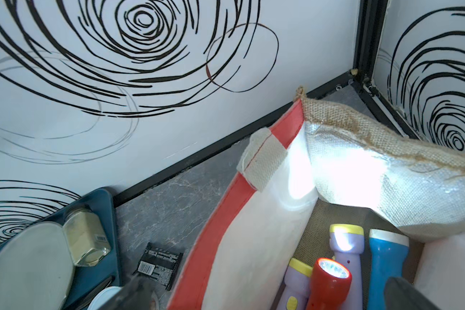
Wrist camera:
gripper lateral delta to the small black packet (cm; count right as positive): -18.2
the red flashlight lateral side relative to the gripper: right
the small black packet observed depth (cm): 39.8
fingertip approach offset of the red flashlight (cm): 12.4
